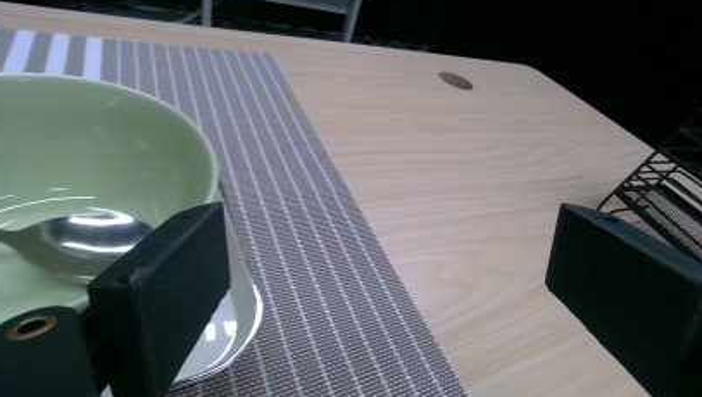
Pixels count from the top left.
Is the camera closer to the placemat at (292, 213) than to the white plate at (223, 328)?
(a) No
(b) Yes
(a)
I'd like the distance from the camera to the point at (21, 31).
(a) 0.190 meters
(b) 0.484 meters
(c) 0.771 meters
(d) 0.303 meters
(d)
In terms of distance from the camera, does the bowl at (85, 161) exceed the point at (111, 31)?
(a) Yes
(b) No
(b)
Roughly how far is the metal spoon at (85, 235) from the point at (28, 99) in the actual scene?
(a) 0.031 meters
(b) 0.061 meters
(b)
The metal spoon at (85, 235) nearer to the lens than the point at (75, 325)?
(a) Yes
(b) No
(b)
